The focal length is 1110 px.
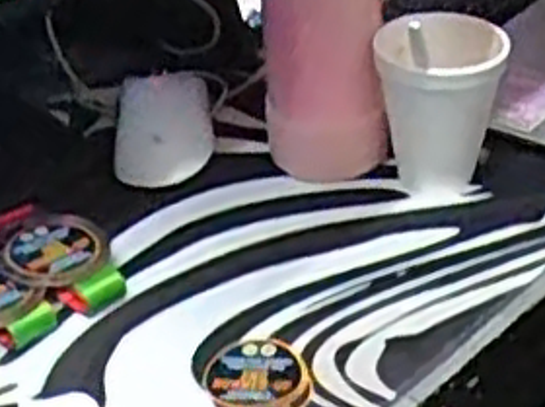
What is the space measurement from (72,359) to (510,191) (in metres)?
0.273

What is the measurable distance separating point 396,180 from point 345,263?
0.082 m

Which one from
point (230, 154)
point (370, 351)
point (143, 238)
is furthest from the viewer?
point (230, 154)

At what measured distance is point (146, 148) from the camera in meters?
0.701

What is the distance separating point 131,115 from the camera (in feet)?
2.422

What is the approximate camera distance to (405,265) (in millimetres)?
614

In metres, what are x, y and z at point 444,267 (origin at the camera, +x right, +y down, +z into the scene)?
(0.095, 0.035, 0.610)

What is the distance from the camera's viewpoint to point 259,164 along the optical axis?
0.729m

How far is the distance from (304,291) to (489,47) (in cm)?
17.8

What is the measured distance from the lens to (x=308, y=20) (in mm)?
657

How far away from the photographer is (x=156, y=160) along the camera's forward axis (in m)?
0.693

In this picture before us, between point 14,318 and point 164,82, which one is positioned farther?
point 164,82

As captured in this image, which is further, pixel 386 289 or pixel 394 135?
pixel 394 135

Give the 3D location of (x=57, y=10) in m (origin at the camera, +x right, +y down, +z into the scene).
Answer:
(-0.152, -0.136, 0.782)

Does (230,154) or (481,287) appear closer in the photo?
(481,287)

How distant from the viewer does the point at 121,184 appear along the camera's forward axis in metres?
0.705

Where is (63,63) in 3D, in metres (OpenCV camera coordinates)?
(-0.151, -0.101, 0.802)

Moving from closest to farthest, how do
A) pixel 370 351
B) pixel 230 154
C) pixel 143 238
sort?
pixel 370 351 → pixel 143 238 → pixel 230 154

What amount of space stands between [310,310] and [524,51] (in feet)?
0.918

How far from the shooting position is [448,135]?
66.1 centimetres

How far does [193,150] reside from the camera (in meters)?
0.713

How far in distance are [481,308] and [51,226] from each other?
0.244m

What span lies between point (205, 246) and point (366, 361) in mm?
133
